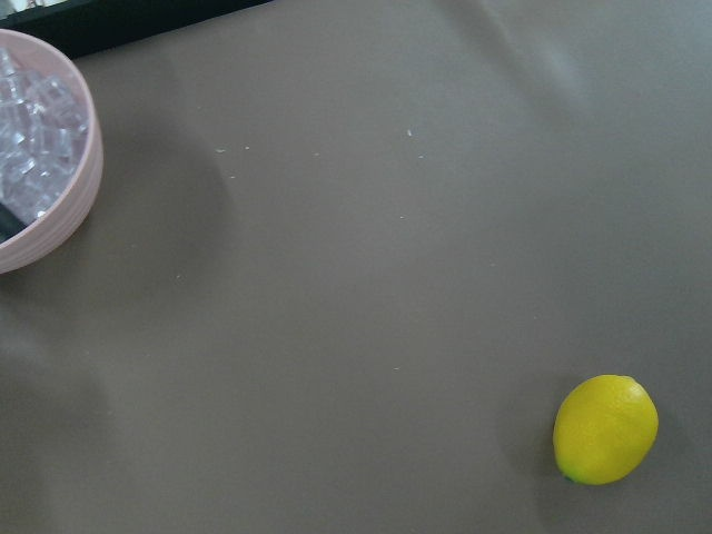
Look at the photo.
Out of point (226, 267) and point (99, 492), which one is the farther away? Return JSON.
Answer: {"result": "point (226, 267)"}
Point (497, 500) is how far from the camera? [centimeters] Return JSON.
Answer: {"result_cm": 40.0}
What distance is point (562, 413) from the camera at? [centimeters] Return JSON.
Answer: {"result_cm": 40.0}
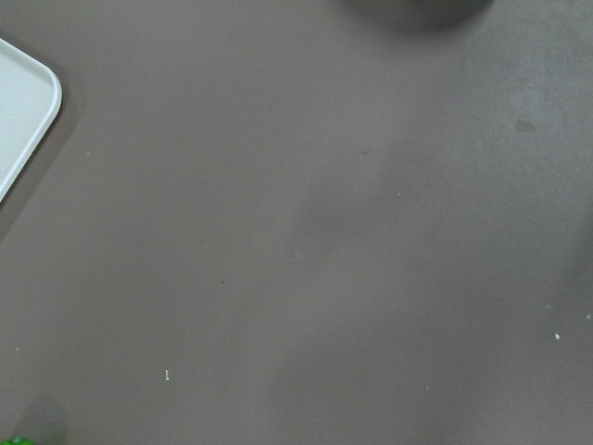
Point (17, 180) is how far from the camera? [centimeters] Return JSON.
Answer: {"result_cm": 38.5}
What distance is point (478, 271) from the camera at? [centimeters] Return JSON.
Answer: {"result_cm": 29.2}
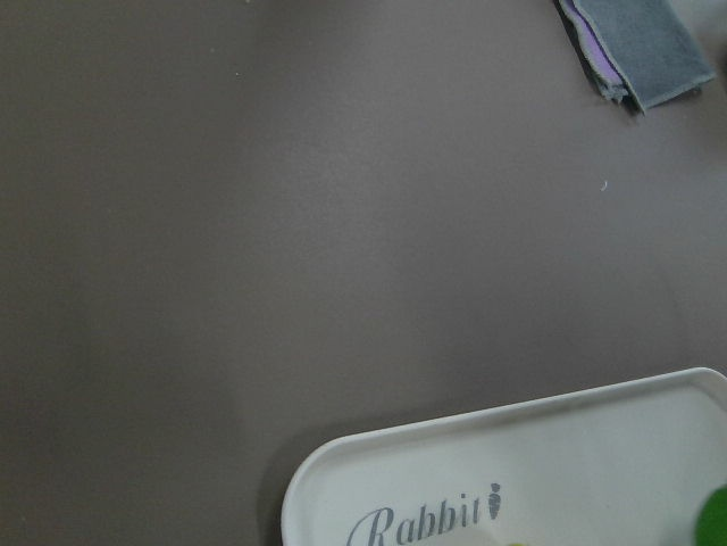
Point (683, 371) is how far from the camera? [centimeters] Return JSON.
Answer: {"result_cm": 33.3}
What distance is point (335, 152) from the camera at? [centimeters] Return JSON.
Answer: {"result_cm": 30.7}
